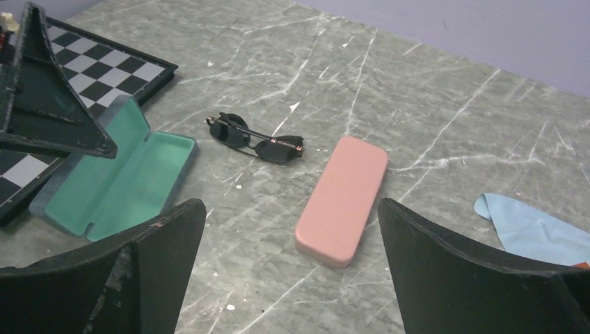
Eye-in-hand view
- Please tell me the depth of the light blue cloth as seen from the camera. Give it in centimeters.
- 35.9 centimetres
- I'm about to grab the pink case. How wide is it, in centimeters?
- 6.8 centimetres
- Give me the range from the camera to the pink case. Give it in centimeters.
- 33.6 centimetres
